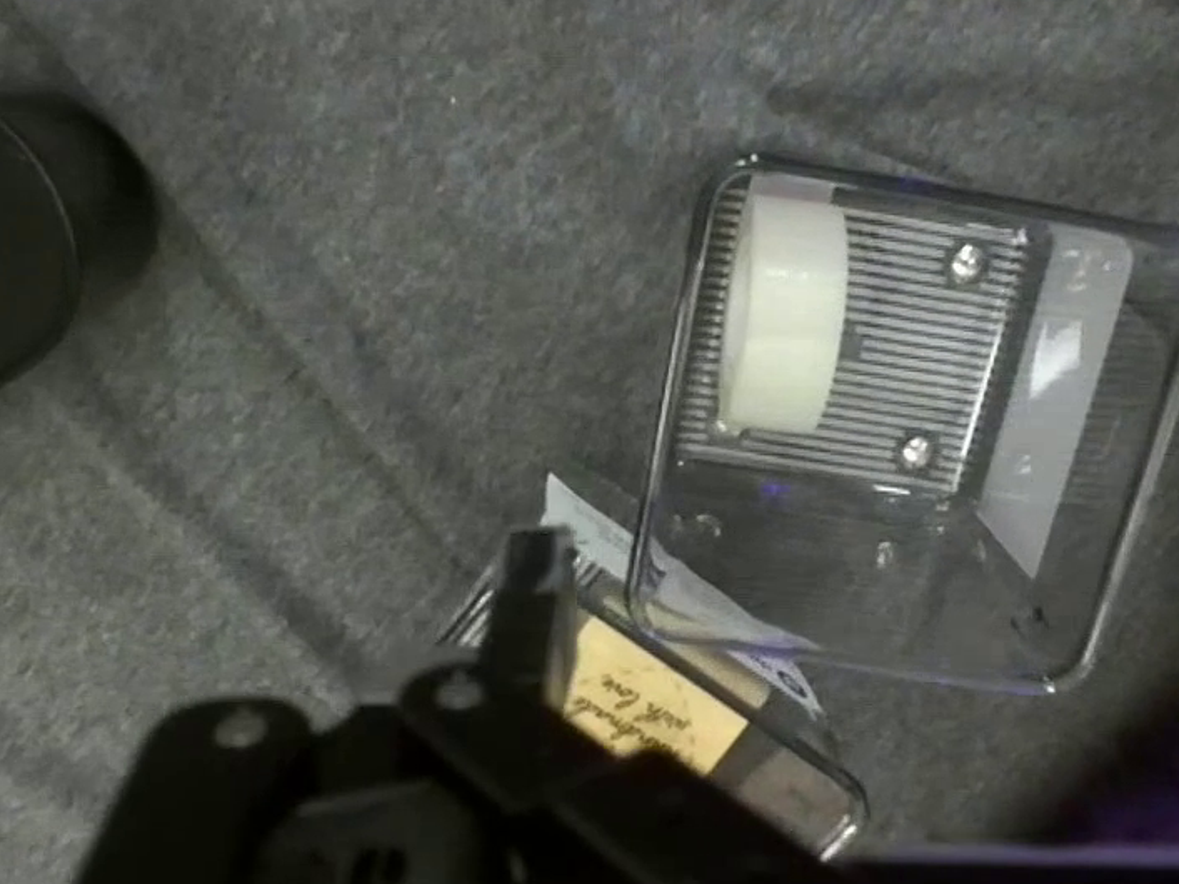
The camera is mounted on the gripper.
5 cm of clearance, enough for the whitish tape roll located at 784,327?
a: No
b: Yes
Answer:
b
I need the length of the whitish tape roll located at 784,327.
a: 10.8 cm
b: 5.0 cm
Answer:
b
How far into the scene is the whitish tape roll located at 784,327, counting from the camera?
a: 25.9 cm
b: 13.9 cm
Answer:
a
